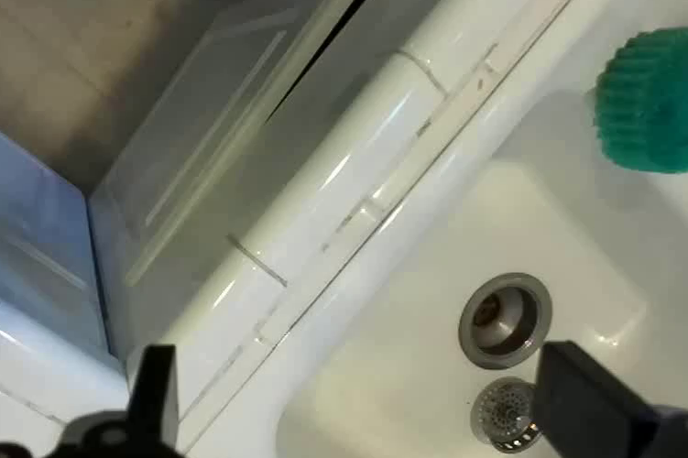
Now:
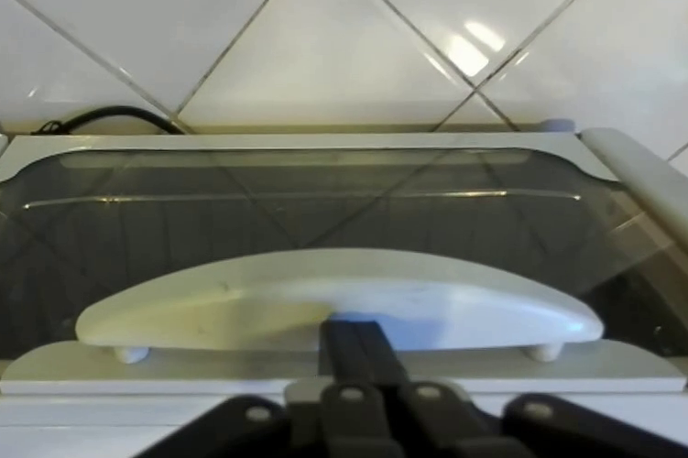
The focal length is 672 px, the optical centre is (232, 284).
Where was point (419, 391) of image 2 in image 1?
on the gripper
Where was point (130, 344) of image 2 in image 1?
out of view
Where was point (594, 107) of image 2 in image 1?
out of view
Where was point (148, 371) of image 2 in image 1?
out of view
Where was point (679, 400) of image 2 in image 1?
out of view
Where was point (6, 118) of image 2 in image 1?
out of view
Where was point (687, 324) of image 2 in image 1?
out of view
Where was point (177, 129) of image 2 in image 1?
out of view
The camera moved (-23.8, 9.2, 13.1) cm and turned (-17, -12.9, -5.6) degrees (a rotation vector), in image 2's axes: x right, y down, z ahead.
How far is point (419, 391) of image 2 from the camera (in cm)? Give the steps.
In image 1: it moves with the camera, so can't triangulate
Depth by eye ≈ 12.8 cm
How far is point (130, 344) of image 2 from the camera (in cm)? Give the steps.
In image 1: out of view, so can't triangulate
Depth by eye ≈ 19.1 cm
